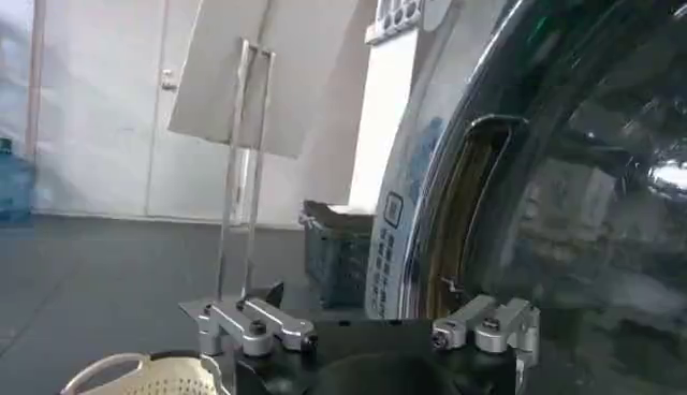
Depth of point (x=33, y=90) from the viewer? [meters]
~1.960 m
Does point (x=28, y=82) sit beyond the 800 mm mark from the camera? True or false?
true
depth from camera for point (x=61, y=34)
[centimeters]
~198.1 cm
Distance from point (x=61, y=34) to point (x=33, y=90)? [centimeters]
~35.6 cm
